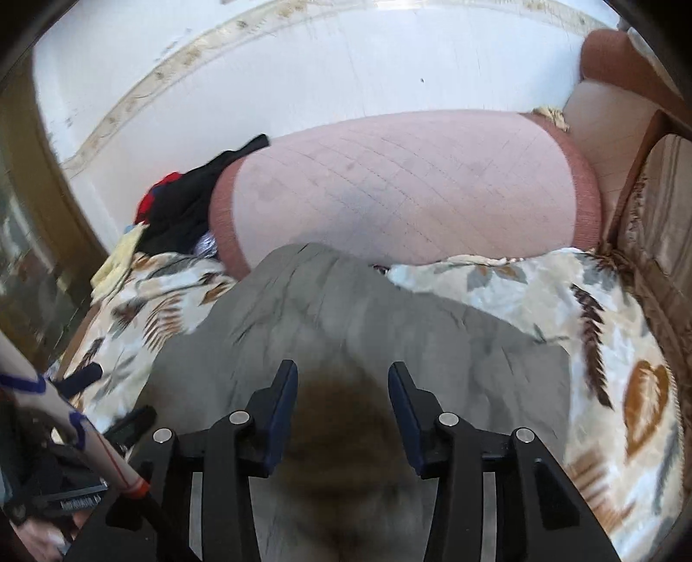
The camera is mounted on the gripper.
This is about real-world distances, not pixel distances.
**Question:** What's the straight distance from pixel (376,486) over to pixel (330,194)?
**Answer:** Pixel (330,194) lies at a distance from pixel (376,486) of about 39.4 centimeters.

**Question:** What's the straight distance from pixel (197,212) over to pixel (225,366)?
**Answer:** Pixel (225,366) lies at a distance from pixel (197,212) of about 50.3 centimeters.

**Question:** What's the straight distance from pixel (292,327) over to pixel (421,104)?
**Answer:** Pixel (421,104) lies at a distance from pixel (292,327) of about 59.1 centimeters.

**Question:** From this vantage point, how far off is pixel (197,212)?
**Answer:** The range from the camera to pixel (197,212) is 56.6 centimeters.

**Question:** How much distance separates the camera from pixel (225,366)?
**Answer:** Pixel (225,366) lies at roughly 22.9 centimeters from the camera.

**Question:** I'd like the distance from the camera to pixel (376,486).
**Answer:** Pixel (376,486) lies at roughly 15.7 centimeters from the camera.

